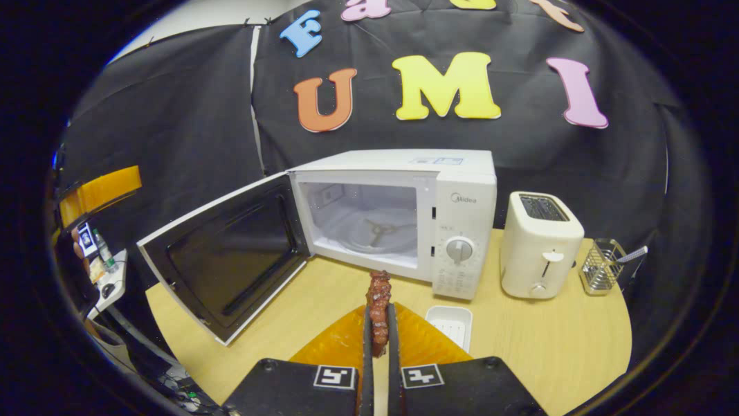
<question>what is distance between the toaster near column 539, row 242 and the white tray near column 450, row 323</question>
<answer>approx 20.1 centimetres</answer>
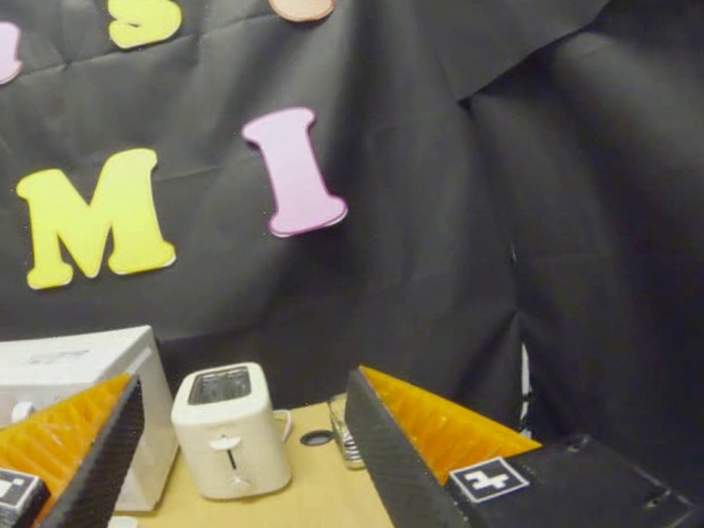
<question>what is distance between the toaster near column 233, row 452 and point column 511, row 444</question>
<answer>approx 44.0 centimetres</answer>
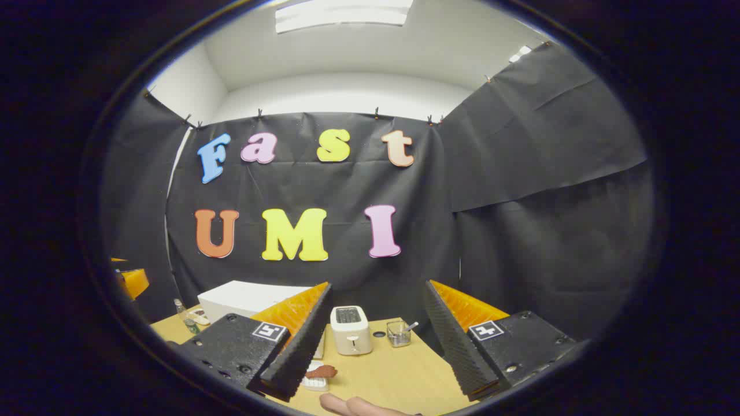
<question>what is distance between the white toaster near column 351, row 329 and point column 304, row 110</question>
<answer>approx 141.4 centimetres</answer>
